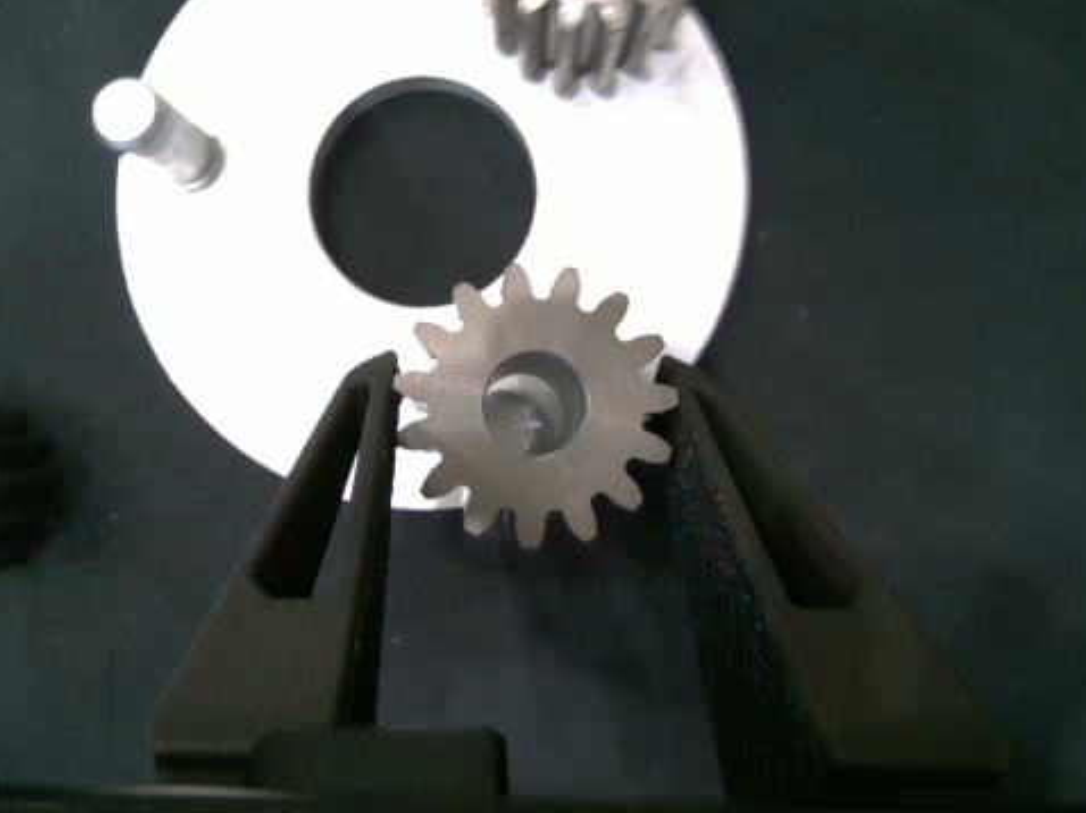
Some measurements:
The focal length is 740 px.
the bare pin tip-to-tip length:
1.1 inches
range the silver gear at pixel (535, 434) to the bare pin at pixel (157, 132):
3.7 inches
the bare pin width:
0.4 inches
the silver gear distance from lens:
4.4 inches
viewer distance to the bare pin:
5.5 inches
